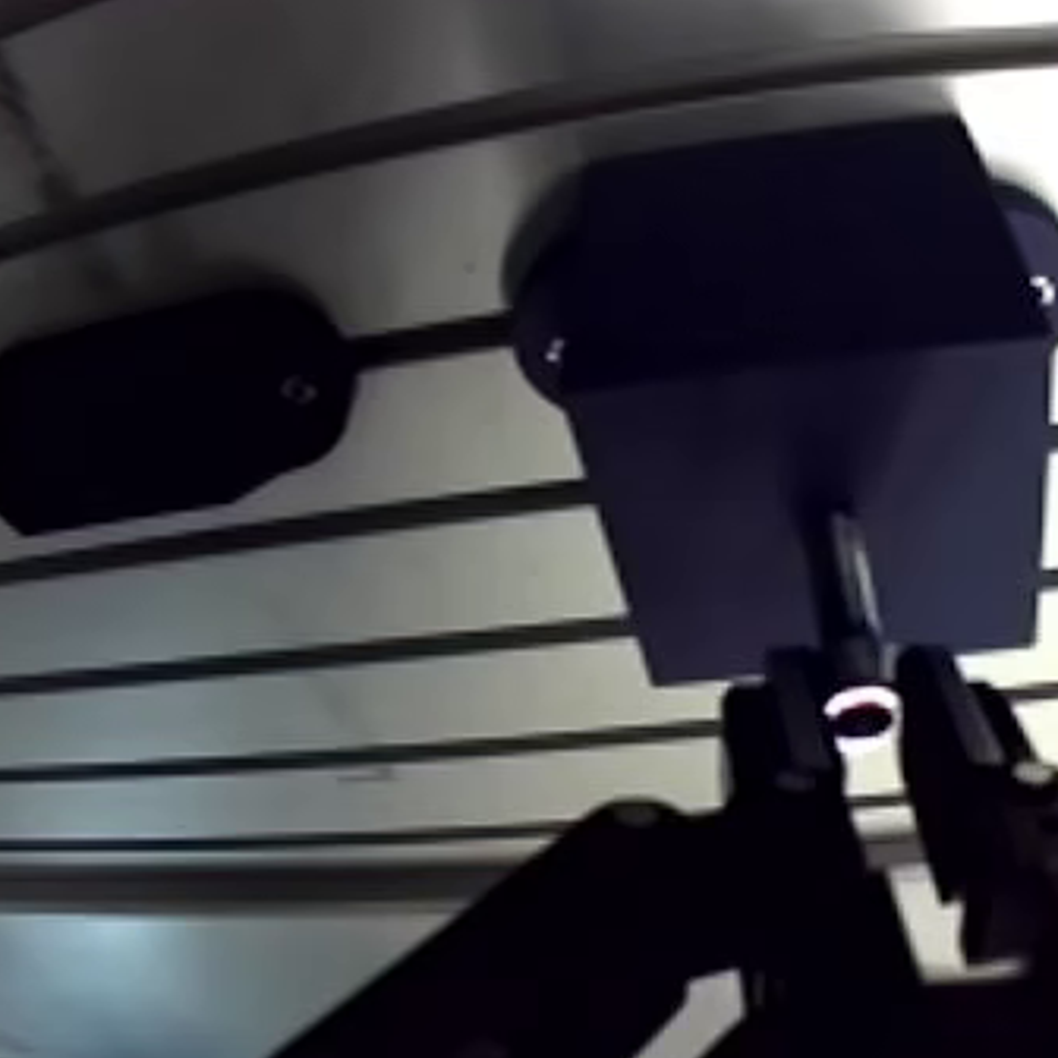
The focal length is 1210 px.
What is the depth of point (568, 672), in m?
0.343
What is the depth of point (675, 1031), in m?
0.501
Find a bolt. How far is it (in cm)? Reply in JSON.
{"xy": [851, 577], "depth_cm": 18.5}
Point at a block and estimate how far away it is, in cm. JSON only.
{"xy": [782, 316], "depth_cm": 18.0}
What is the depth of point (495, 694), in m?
0.352
